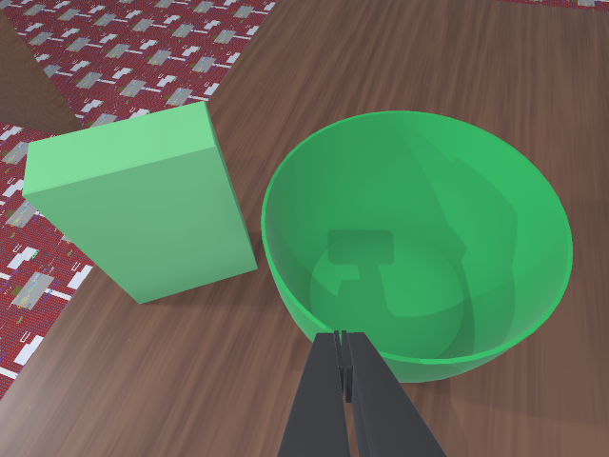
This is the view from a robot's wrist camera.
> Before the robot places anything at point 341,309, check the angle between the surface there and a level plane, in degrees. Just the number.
0
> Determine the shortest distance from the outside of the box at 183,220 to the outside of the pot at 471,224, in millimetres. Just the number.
26
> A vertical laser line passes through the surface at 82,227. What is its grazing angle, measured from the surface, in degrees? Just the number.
0
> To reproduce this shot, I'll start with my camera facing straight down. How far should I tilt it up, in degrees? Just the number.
33
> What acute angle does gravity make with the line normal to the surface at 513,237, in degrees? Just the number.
83
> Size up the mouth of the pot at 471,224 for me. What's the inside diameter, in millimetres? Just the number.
170
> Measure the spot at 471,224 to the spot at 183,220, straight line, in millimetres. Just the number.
221
